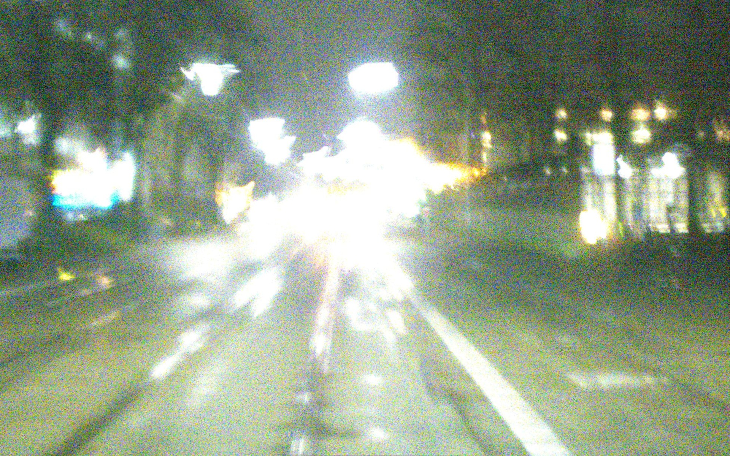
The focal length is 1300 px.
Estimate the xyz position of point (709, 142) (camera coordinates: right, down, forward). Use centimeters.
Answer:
(1771, -410, 6658)

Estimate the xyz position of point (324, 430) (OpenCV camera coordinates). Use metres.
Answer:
(-0.27, 1.44, 9.12)

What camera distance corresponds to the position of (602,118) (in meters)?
39.1

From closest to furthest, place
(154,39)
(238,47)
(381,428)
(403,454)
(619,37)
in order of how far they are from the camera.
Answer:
(403,454) → (381,428) → (154,39) → (238,47) → (619,37)

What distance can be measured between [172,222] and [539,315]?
4852 centimetres

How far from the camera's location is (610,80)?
38907 millimetres

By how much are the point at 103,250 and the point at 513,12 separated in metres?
17.7

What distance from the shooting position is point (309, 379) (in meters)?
11.8

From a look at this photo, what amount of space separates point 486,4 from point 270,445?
4214 cm

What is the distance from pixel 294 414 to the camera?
964cm

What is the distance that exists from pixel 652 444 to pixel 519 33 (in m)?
41.4

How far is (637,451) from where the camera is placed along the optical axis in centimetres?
821

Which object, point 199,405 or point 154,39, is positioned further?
point 154,39

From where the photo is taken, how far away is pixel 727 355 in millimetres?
13671

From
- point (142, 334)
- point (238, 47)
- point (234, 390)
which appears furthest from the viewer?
point (238, 47)

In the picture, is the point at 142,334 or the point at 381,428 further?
the point at 142,334

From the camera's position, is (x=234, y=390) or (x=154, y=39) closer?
(x=234, y=390)

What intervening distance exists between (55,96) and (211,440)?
119ft

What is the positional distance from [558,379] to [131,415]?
388 centimetres

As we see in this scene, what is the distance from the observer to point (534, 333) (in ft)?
53.6

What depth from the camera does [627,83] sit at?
3890 cm

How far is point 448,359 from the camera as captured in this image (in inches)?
526

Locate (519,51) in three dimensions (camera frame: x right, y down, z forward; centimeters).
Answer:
(672, -731, 5560)
